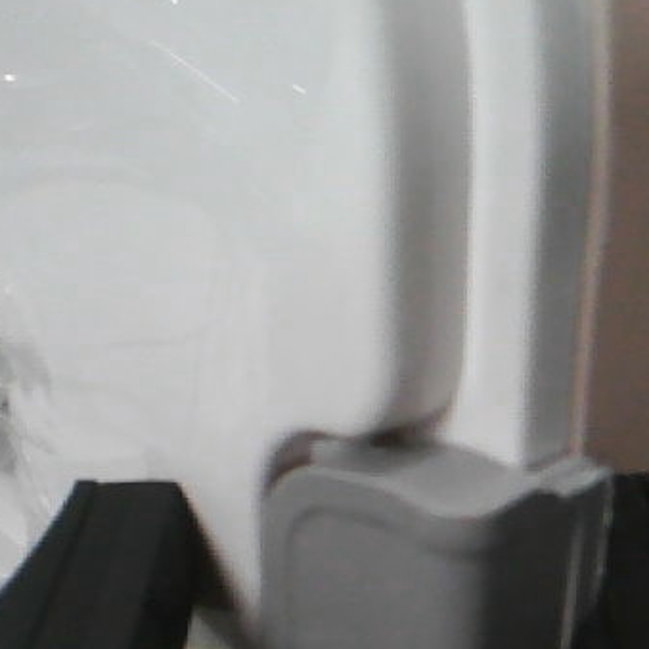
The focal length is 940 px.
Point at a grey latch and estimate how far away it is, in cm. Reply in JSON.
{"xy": [433, 573], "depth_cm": 8.2}
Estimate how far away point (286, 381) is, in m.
0.097
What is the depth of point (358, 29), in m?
0.078
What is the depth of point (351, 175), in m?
0.084
